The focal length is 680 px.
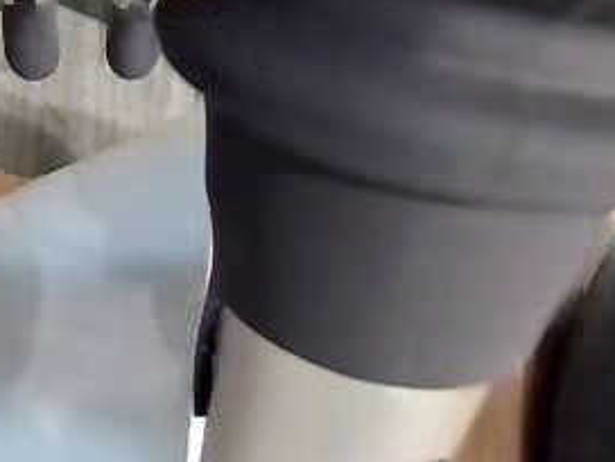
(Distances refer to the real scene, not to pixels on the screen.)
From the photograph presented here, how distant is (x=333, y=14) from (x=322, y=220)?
0.02 meters

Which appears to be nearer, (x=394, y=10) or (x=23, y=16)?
(x=394, y=10)

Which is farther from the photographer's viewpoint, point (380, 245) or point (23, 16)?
point (23, 16)

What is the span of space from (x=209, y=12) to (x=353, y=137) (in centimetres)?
1.8

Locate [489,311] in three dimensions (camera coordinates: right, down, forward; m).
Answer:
(0.017, 0.007, 0.071)

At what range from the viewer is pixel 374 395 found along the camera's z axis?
77 millimetres

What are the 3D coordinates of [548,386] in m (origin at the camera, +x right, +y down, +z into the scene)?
(0.056, 0.037, 0.187)

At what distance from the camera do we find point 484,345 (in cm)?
7.5

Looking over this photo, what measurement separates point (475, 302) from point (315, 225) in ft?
0.05

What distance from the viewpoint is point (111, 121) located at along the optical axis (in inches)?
28.49

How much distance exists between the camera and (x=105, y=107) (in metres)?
0.72

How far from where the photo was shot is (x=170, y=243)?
266 millimetres

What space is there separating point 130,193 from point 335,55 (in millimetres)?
251

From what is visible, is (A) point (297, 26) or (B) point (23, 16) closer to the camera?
(A) point (297, 26)

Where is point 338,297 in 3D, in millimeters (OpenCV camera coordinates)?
(3, 7, 71)

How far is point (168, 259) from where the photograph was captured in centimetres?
26.3

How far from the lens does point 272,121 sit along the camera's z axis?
61 millimetres

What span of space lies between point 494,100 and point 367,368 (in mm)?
32

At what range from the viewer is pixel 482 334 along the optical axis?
7.3cm

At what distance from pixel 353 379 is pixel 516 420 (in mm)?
120

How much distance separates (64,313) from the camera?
31.1 cm
